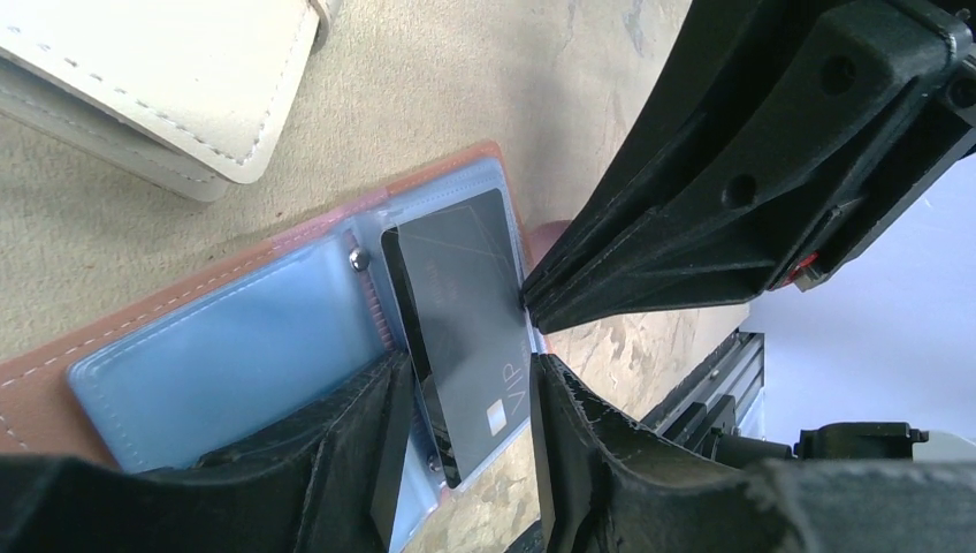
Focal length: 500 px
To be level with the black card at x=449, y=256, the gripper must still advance 2.6 cm.
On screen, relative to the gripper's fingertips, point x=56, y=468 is lower.
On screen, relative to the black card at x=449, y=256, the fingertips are lower.
